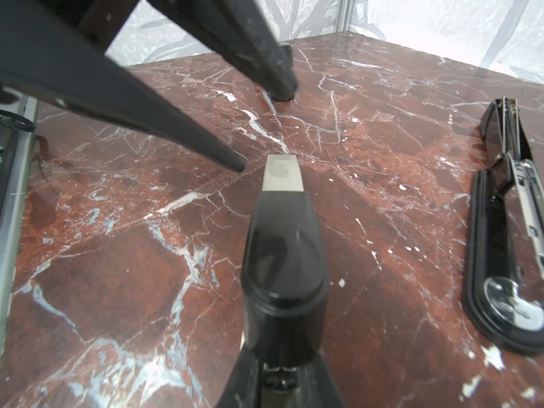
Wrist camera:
Prompt: How far back from the lens is the spot at (90, 334)? Report lengths in inches. Just the number.
Response: 5.2

Prompt: Less than 4 in from the camera: is that where the spot at (479, 317) is? (Y/N)
Response: N.

Prompt: depth of the spot at (494, 216)
Report lengths in inches. Just the number.
Response: 6.9

Prompt: please estimate depth for the spot at (343, 368)
Report lengths in inches. Just the number.
Response: 4.6

Prompt: The spot at (511, 345) and the spot at (32, 301): which of them is farther from the lens?
Response: spot at (32, 301)

